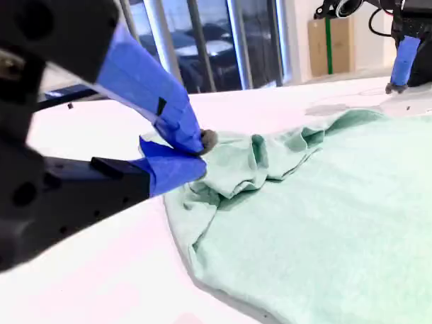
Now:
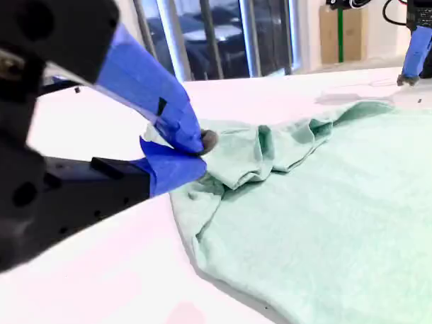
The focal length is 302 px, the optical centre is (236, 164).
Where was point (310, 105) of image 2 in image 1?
[301, 115]
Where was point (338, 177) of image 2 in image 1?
[332, 184]
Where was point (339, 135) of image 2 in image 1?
[331, 142]
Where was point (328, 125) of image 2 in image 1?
[321, 134]
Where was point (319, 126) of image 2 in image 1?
[311, 134]
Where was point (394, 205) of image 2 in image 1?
[388, 210]
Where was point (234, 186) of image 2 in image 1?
[229, 195]
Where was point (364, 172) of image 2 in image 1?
[357, 178]
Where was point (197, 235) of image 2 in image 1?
[193, 245]
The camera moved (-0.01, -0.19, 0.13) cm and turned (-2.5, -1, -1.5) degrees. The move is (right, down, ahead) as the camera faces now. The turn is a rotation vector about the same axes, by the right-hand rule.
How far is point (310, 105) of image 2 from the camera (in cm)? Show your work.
Match in image 1: (301, 115)
Lens distortion: too large to triangulate
Estimated depth ≈ 31.6 cm
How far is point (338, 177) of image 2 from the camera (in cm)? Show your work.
Match in image 1: (332, 184)
Lens distortion: small
Without the rotation = (332, 184) rotated by (2.5, 1, 1.5) degrees = (337, 173)
Disparity in y = 173 - 177 = -4 px, too small to triangulate
Estimated depth ≈ 17.5 cm
